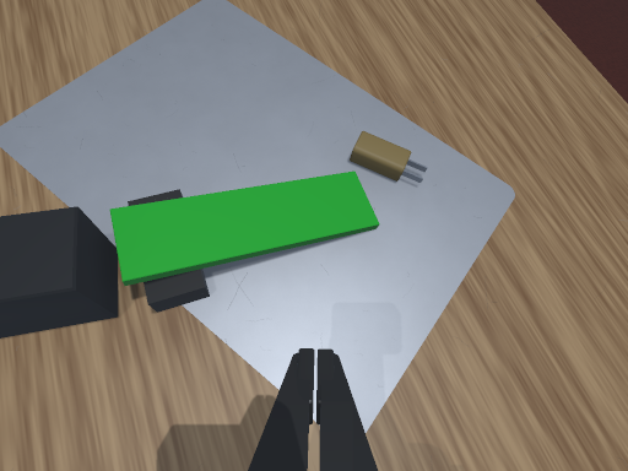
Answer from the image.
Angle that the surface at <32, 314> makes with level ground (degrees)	90
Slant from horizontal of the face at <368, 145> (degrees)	2
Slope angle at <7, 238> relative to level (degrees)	0
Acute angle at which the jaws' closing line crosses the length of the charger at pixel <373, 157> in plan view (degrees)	23
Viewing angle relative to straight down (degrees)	25
